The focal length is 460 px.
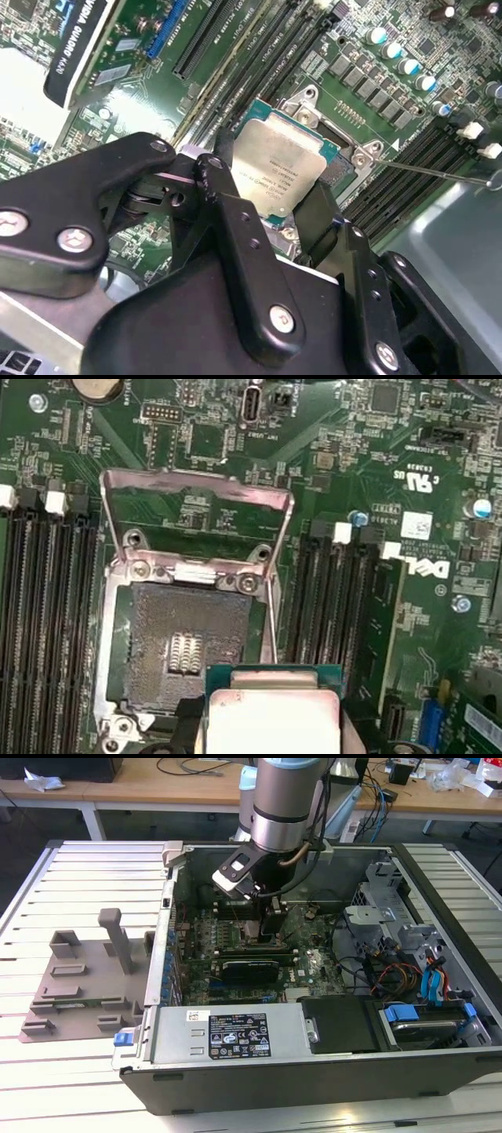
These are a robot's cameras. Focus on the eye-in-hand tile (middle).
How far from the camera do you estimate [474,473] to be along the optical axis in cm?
20.3

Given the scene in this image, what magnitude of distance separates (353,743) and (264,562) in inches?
3.62

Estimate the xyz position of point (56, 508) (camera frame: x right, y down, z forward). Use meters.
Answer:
(-0.077, -0.023, 0.178)

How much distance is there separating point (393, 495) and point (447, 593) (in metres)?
0.052

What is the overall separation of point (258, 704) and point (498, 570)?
13.5cm

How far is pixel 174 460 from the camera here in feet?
0.641

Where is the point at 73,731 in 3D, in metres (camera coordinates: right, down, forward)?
(-0.080, 0.074, 0.209)

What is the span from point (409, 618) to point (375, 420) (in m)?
0.091

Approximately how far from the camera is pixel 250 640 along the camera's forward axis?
8.14 inches

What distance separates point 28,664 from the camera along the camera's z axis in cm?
20.2

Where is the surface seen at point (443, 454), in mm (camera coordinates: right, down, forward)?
(86, -50, 201)

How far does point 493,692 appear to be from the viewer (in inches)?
6.95

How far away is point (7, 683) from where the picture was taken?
20.3 centimetres

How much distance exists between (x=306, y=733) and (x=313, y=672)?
1.9 cm

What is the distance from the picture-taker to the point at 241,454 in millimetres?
197

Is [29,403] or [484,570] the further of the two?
[484,570]

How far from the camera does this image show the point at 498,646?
21.5cm

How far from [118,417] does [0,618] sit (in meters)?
0.101

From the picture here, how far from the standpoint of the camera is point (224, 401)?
0.193 metres
